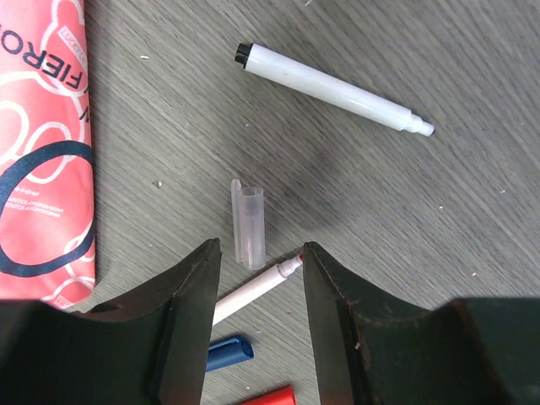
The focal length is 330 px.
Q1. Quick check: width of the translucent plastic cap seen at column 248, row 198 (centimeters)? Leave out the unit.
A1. 1.4

